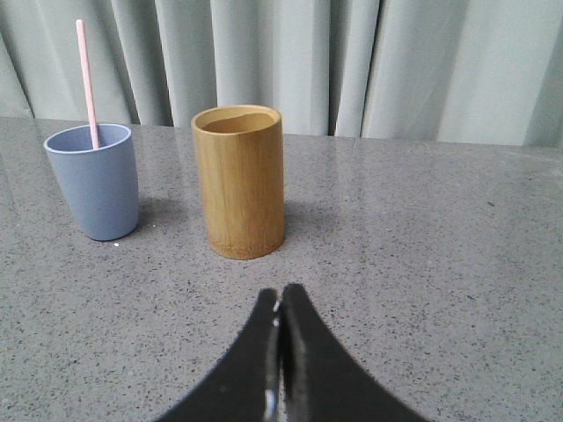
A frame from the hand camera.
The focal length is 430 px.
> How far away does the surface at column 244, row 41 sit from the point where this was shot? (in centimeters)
68 centimeters
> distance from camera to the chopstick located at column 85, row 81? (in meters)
0.44 meters
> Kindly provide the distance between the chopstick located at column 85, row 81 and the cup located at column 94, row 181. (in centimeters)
11 centimeters
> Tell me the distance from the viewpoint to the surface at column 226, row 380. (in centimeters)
7 centimeters
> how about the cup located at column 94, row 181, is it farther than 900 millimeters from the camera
no
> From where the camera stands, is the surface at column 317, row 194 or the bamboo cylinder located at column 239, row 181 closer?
the bamboo cylinder located at column 239, row 181
